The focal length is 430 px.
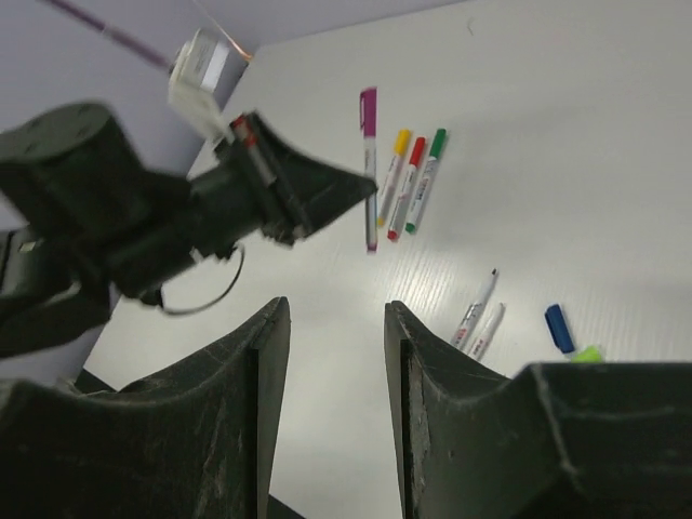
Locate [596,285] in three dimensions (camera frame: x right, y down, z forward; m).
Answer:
(0.211, 0.026, 0.368)

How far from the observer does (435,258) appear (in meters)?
0.459

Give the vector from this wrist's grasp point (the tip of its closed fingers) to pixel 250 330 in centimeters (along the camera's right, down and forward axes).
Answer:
(-2.4, 0.3, -3.7)

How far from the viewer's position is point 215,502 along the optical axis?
0.247ft

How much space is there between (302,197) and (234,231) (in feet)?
0.188

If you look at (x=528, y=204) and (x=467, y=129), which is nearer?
(x=528, y=204)

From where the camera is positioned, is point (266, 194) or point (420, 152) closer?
point (266, 194)

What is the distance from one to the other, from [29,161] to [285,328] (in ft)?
0.573

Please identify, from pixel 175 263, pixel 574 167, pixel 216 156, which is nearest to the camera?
pixel 175 263

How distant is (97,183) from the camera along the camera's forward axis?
231mm

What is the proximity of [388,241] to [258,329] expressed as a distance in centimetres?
39.4

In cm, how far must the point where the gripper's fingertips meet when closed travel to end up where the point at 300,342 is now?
36.5

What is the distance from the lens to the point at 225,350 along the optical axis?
0.096 metres

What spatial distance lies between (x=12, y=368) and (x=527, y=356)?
0.754 meters

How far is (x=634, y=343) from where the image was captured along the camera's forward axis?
33.6 cm

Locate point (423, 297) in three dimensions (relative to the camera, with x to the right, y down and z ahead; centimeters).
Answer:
(7.2, 4.3, 44.6)

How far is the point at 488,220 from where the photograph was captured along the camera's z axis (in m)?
0.448

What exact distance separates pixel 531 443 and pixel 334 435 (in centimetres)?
42.8

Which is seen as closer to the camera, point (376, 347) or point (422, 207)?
point (376, 347)

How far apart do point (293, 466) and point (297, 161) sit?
309 mm

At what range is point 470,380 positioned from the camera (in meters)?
0.077

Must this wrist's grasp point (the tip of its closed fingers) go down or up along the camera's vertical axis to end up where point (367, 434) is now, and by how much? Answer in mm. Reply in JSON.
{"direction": "down", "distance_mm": 155}

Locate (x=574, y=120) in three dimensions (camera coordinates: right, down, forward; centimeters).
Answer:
(23.5, -14.5, 44.9)

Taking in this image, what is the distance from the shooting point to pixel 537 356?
367mm

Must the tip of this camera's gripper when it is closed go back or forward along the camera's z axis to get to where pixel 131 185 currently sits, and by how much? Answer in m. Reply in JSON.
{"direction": "forward", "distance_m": 0.095}

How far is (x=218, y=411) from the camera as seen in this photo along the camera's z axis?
0.235ft

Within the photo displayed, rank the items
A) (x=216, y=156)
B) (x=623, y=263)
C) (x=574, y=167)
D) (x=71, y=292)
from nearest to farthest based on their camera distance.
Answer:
(x=71, y=292), (x=216, y=156), (x=623, y=263), (x=574, y=167)
